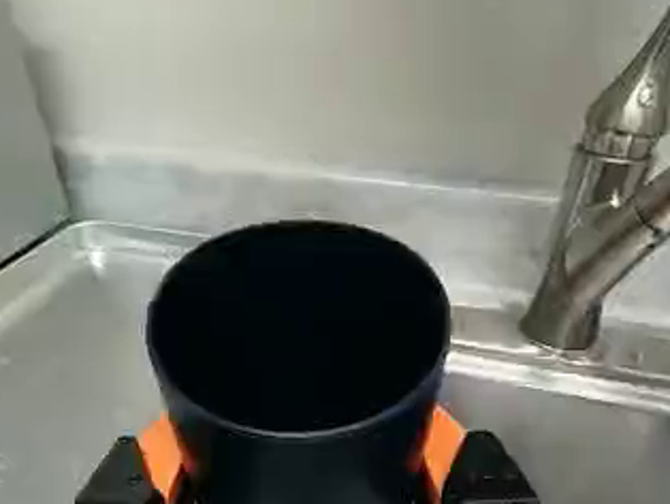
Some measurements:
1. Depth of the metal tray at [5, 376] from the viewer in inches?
The photo places the metal tray at [5, 376] at a depth of 14.4 in.
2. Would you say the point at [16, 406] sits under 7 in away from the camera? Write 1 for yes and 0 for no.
0
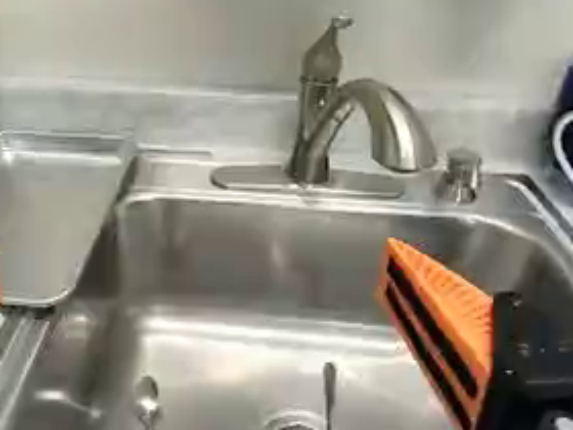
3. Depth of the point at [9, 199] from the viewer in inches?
The photo places the point at [9, 199] at a depth of 23.6 in.
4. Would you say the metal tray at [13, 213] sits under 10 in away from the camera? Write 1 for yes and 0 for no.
0
